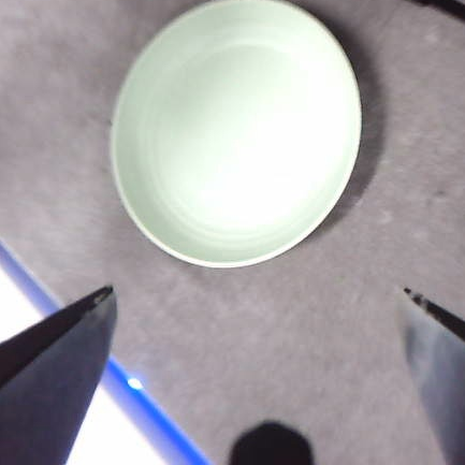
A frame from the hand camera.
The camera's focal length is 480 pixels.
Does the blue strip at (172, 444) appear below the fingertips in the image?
Yes.
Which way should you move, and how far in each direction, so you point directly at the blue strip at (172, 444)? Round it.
Needs 7 cm to the left and 23 cm down to point at the blue strip at (172, 444).
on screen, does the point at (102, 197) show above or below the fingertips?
The point at (102, 197) appears above the fingertips in the image.
